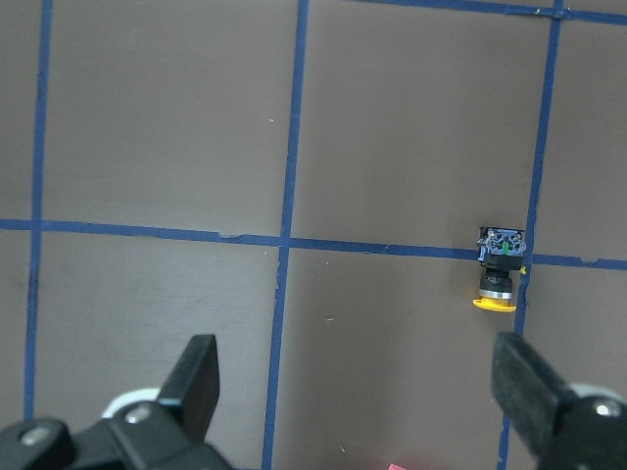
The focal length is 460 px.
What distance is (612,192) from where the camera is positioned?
1.468 ft

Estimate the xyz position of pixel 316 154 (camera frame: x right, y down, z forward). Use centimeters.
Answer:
(-0.4, -7.6, 43.6)

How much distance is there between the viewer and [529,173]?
0.44 meters

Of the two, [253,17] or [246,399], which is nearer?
[253,17]

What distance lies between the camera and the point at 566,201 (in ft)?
1.47

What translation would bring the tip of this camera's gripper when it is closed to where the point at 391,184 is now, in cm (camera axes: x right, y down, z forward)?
(5.6, -8.6, 28.2)

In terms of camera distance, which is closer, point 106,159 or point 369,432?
point 106,159

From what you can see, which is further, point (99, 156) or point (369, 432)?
point (369, 432)

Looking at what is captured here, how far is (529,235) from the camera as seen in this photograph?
1.475ft

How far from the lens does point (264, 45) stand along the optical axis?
16.79 inches

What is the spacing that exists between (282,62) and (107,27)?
164mm

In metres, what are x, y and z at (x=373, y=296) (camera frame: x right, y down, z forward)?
(0.051, 0.061, 0.450)

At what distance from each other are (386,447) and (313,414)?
0.268 feet

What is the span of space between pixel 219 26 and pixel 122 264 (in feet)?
0.80

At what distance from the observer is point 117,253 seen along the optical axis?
440 millimetres

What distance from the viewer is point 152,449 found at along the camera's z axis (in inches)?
3.28

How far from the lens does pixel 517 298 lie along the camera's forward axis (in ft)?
1.49

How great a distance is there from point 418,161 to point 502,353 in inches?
12.75

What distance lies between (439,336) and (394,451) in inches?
5.00

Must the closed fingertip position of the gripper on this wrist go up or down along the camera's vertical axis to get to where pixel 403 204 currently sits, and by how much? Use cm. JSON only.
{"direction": "up", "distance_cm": 6.7}

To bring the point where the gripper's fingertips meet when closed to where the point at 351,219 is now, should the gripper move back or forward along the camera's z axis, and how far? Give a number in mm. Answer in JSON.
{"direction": "forward", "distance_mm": 284}

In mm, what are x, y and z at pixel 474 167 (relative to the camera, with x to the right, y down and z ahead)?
(148, -63, 442)

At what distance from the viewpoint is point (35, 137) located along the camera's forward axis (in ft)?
1.41

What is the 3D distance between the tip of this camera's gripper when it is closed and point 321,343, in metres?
0.30

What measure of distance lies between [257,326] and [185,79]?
244 millimetres
